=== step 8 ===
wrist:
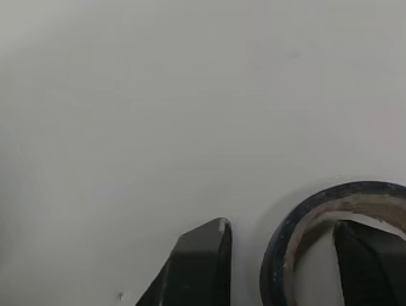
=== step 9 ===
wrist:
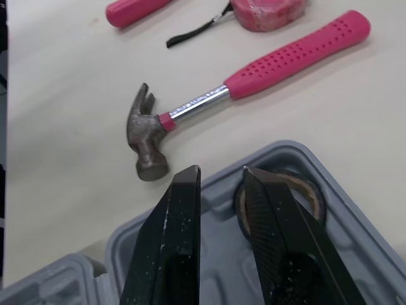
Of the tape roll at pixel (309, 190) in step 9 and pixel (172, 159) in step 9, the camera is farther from pixel (172, 159) in step 9.
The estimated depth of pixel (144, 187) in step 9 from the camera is 6.4 inches.
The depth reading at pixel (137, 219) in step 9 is 5.2 inches.
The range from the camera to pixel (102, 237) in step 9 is 6.1 inches.
